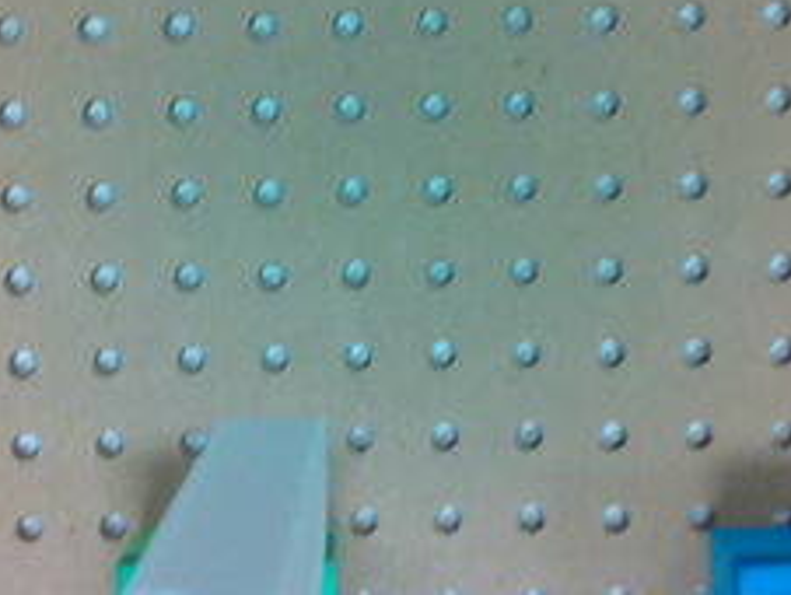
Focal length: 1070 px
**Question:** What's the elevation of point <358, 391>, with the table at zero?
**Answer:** Point <358, 391> is 0.0 centimetres above the table.

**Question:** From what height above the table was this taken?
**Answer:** The lens's height over the table is 32.0 centimetres.

